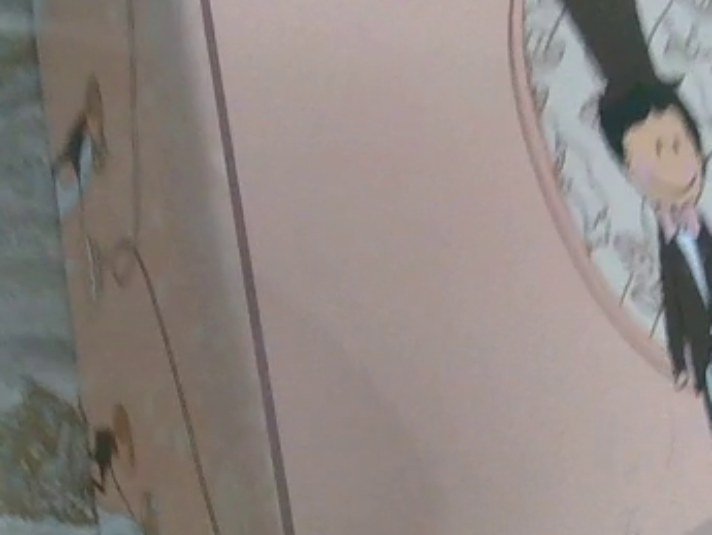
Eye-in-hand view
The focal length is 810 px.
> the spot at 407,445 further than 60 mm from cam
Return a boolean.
True
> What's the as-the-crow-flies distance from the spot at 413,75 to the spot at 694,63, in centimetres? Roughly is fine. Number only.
8
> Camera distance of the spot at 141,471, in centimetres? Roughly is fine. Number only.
14
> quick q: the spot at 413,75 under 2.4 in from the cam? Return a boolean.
False
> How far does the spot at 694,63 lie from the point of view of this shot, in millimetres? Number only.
180
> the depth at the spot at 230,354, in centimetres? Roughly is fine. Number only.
11
